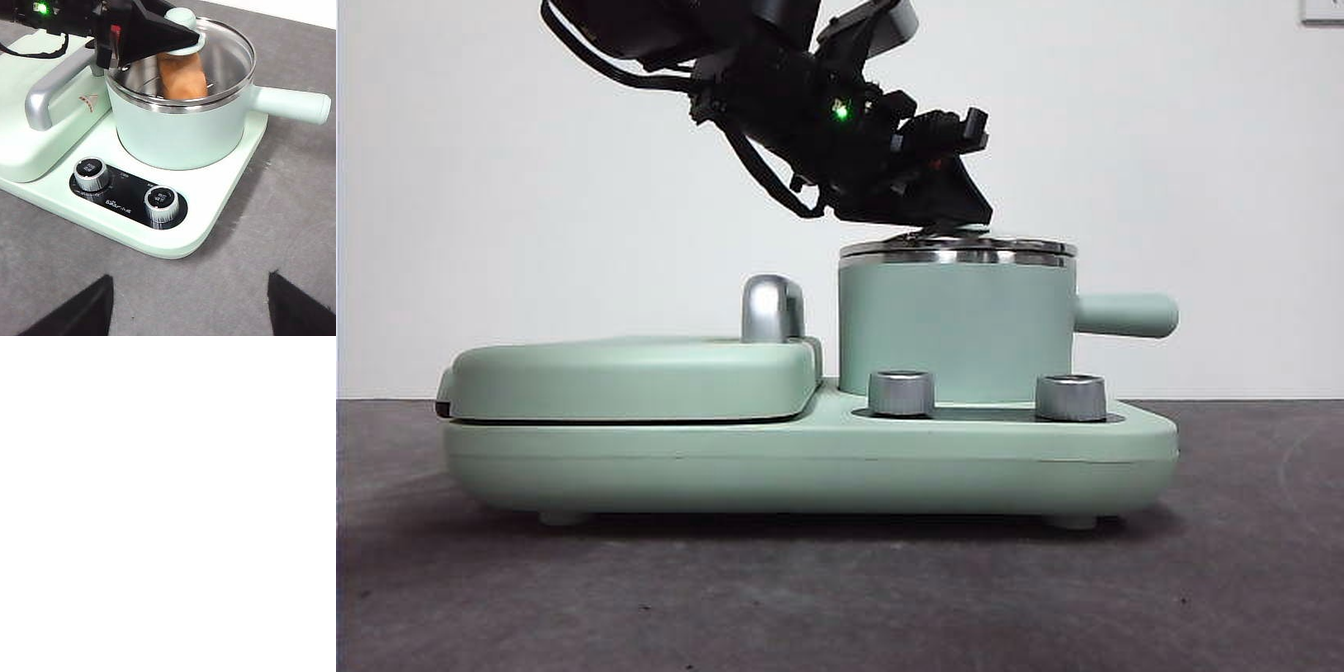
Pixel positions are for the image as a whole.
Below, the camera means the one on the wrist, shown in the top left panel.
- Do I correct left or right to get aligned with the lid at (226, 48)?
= right
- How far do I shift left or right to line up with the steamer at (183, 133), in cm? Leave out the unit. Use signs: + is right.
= -0.6
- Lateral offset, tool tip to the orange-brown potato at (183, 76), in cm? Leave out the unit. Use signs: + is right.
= -0.7
